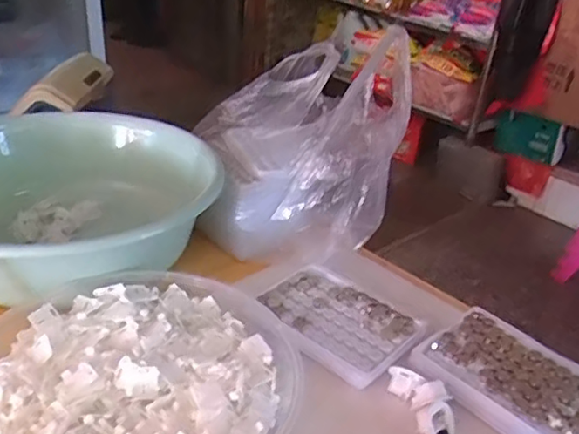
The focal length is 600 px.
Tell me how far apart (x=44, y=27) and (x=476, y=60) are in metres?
1.670

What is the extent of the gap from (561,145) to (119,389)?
2.493 m

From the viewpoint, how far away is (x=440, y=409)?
1.396 feet

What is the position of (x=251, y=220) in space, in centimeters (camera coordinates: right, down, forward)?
(-3.7, 0.3, 57.4)

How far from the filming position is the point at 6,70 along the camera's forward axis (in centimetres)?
197.3

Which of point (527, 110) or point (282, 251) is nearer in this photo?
point (282, 251)

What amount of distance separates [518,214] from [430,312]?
2138 mm

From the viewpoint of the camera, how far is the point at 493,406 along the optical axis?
433 mm

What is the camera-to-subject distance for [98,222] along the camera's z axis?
676 millimetres

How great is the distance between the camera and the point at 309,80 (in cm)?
64.2

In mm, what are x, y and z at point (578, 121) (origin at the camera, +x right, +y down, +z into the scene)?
(1148, -379, 2368)

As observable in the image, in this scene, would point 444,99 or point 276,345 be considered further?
point 444,99

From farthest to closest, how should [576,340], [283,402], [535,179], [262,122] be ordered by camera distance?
[535,179]
[576,340]
[262,122]
[283,402]

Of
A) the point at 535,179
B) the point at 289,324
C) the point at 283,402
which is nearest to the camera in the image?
the point at 283,402

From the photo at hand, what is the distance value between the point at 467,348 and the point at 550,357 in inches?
2.56

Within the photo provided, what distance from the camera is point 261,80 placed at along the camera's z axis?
0.682 meters

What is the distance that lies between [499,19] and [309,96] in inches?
74.12

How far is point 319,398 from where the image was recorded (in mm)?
447

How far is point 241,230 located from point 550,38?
2102 millimetres

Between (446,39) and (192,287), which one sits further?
(446,39)

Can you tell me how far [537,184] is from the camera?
7.832ft

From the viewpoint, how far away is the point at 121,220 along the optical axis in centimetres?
67.1

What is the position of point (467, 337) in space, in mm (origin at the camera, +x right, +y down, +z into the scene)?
(146, 99, 489)
